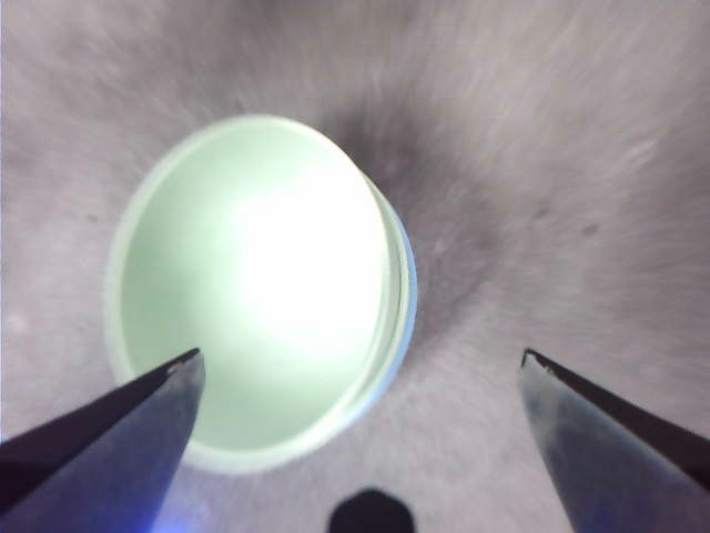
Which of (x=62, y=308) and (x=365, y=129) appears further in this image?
(x=62, y=308)

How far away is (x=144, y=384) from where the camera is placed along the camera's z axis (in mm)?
105

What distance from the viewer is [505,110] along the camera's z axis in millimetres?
268

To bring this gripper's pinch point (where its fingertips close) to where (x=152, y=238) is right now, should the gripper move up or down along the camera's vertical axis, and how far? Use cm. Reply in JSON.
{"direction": "up", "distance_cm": 3.9}

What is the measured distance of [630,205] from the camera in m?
0.245

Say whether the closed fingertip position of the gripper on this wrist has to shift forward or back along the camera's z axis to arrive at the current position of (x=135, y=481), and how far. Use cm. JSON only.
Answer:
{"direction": "back", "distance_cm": 3.6}

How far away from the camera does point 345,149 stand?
0.944 ft

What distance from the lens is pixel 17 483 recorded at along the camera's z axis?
68 mm

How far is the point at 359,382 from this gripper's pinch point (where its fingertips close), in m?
0.074

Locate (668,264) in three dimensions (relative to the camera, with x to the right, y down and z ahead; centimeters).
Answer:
(14.4, 0.0, 23.7)

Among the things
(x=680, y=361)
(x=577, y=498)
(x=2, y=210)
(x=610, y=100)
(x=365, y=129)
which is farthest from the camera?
(x=2, y=210)

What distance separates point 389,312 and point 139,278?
124 mm

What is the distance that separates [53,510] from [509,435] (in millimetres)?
213

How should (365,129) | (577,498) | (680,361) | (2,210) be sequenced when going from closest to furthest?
(577,498) → (680,361) → (365,129) → (2,210)

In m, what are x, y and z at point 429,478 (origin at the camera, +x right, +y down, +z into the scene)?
(0.033, 0.108, 0.253)

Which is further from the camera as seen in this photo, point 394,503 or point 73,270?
point 73,270

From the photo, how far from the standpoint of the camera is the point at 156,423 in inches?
4.11

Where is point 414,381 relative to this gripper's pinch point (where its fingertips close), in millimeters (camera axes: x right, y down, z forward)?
(27, 35, 128)

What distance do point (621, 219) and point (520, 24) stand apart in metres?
0.119

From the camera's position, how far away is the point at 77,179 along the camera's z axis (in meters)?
0.335

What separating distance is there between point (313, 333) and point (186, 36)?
21.6 cm

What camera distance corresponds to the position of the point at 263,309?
0.875ft

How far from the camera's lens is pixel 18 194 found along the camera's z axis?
0.347 m

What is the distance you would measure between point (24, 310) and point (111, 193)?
9.7cm

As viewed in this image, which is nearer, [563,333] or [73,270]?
[563,333]

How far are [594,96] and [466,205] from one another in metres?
0.084

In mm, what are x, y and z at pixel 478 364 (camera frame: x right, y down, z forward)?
(58, 51, 254)
